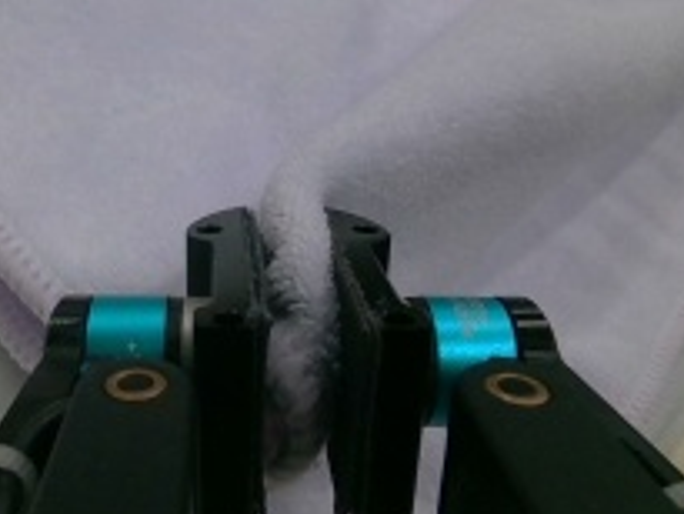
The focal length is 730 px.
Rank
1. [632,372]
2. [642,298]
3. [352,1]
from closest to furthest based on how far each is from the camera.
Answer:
[632,372] < [642,298] < [352,1]

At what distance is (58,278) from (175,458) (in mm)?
62

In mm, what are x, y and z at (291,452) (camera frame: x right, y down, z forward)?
(-7, 24, 91)

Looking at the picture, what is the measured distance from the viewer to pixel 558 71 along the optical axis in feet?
0.645

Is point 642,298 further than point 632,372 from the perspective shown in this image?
Yes

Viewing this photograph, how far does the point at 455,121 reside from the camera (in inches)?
6.60

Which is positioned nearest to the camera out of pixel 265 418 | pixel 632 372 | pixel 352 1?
pixel 265 418

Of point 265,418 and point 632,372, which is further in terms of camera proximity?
point 632,372

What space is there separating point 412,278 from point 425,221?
0.55 inches

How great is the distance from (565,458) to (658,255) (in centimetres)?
17.7

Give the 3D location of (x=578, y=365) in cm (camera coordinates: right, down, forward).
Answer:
(5.5, 2.6, 18.7)

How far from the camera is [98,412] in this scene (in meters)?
0.063

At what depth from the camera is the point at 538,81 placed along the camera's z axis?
7.49 inches

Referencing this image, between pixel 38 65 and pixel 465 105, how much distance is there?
102 millimetres

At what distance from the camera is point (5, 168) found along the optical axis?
0.132 m

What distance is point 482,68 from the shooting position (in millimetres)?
183

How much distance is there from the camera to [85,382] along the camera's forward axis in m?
0.067

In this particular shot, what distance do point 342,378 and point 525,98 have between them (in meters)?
0.117

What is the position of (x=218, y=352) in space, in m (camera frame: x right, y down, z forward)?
(-0.014, 0.010, 0.079)

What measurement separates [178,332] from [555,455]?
0.041 metres

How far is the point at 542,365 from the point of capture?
8.0cm

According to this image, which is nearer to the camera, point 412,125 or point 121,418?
point 121,418

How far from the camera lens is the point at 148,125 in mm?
171
